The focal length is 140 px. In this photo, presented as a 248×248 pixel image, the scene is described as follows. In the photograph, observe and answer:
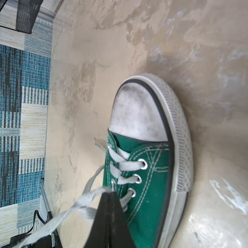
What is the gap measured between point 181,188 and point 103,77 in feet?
0.631

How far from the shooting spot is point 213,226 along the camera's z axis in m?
0.117

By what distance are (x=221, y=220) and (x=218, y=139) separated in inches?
2.23

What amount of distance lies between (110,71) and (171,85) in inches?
4.55

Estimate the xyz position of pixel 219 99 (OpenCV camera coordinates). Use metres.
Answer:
(0.072, -0.018, 0.115)

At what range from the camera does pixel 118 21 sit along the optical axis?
0.690 feet

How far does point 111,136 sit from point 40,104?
24.69 inches

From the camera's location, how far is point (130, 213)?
0.142m

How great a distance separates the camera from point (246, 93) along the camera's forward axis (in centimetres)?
10.3

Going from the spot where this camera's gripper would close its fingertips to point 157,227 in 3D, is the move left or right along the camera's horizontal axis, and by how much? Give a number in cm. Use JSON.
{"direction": "right", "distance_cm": 3.9}

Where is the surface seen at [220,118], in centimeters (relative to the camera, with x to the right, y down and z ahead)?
(7.2, -0.4, 11.4)

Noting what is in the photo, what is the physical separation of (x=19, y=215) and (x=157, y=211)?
84.9cm

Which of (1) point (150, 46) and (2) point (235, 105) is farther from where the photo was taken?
(1) point (150, 46)

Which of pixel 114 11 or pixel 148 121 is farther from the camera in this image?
pixel 114 11

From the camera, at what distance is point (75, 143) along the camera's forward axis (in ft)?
1.095

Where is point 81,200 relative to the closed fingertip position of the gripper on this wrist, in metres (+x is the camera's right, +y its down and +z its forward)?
(-0.027, 0.015, 0.028)

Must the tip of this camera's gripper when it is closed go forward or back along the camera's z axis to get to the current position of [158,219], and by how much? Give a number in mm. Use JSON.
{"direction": "forward", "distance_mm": 28}

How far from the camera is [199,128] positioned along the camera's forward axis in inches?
4.92

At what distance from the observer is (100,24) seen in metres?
0.252

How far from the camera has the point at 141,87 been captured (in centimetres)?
12.2

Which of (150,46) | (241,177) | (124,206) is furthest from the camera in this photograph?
(150,46)

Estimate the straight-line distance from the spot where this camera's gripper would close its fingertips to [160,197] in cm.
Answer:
4.9

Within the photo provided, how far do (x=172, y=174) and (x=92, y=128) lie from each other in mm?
186

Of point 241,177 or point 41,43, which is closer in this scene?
point 241,177

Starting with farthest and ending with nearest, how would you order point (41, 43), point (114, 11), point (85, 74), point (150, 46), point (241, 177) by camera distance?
1. point (41, 43)
2. point (85, 74)
3. point (114, 11)
4. point (150, 46)
5. point (241, 177)

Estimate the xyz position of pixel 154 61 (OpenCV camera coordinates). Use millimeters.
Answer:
(33, -65, 159)

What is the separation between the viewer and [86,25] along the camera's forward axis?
29.7 cm
